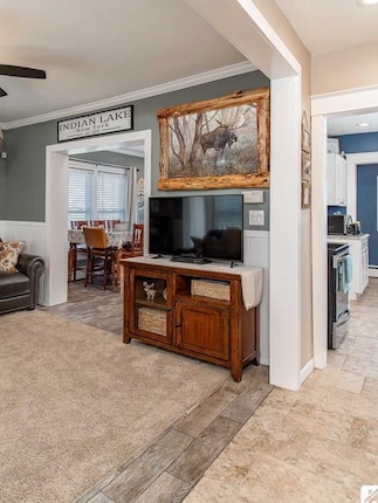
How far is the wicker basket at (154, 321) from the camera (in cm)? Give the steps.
Edge pixels: (137, 321), (167, 321)
True size: about 26.7 cm
Size in pixels = 167 - 137 = 30 px
Focal length: about 370 px
Distance = focal length * true size / size in pixels = 370 * 26.7 / 30 = 329.3 cm
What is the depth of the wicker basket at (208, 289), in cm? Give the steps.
Edge pixels: (190, 286), (230, 292)
True size: about 32.3 cm
Size in pixels = sqrt((230 - 190)^2 + (292 - 286)^2) = 40 px
Distance = focal length * true size / size in pixels = 370 * 32.3 / 40 = 298.8 cm
